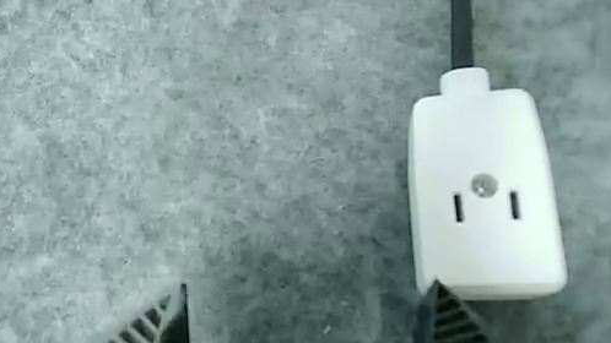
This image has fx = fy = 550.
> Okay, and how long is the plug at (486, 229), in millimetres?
About 56 mm, I think.
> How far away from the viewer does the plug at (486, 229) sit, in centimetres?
The camera is 12.1 cm from the plug at (486, 229).
